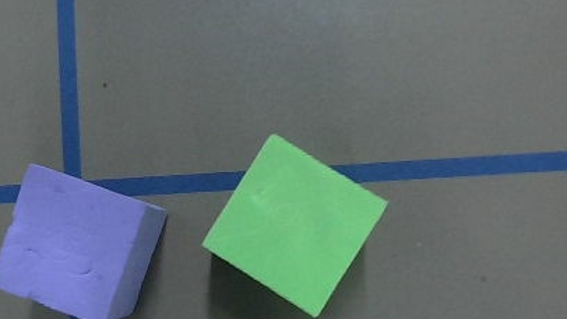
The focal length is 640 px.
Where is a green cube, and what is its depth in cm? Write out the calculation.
Location: (296, 220)
Endpoints: (236, 187), (351, 260)
Size in the image = √((351 − 236)² + (260 − 187)²) = 136 px
Actual size ≈ 5.9 cm
Distance from the camera = focal length × actual size ÷ size in the image = 640 × 5.9 ÷ 136 = 27.8 cm
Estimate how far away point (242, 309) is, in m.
0.341
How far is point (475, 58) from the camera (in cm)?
33.0
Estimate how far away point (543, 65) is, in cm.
32.6
